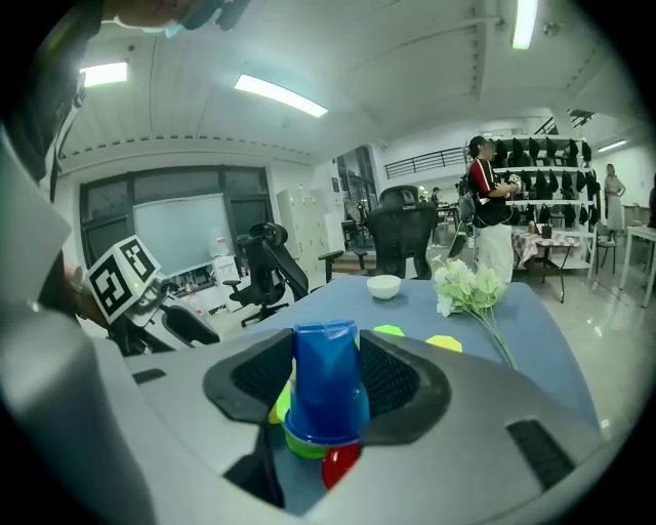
Query: How far does the camera sit from the blue cup near (x=326, y=386)?
Result: Approximately 8 cm.
Query: At what distance from the camera does the spot at pixel (x=324, y=122) appear?
Result: Approximately 234 cm.
Query: Is distance camera to the spot at pixel (x=228, y=176) smaller than 580 cm? Yes or no?
Result: Yes.
Query: From the camera, how far is the spot at pixel (x=342, y=235)?
Result: Approximately 400 cm.
Query: what is distance of the spot at pixel (x=251, y=290) to the camera
Result: Approximately 148 cm.
Query: distance from camera to the spot at pixel (x=360, y=123)?
Result: Approximately 243 cm.
